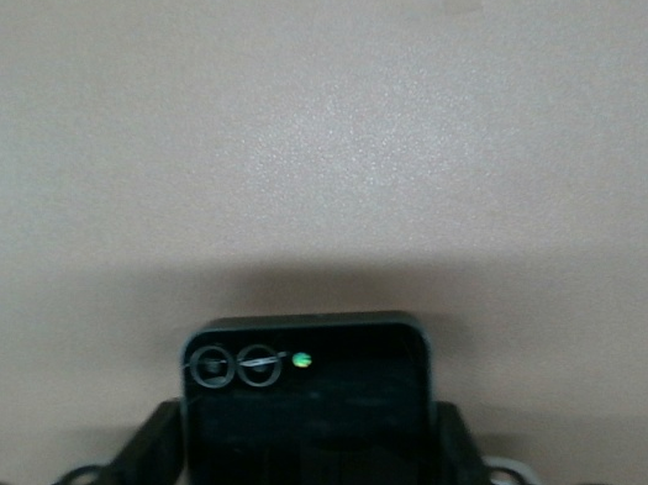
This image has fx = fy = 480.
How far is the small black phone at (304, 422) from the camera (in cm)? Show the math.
True size ≈ 7.0 cm
Edge pixels: (186, 427), (434, 418)
Apparent size = sqrt((434 - 186)^2 + (427 - 418)^2) = 248 px
Depth = focal length * true size / apparent size = 480 * 7.0 / 248 = 13.5 cm
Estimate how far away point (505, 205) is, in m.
0.145
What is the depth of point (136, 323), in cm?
15.1
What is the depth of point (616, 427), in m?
0.147
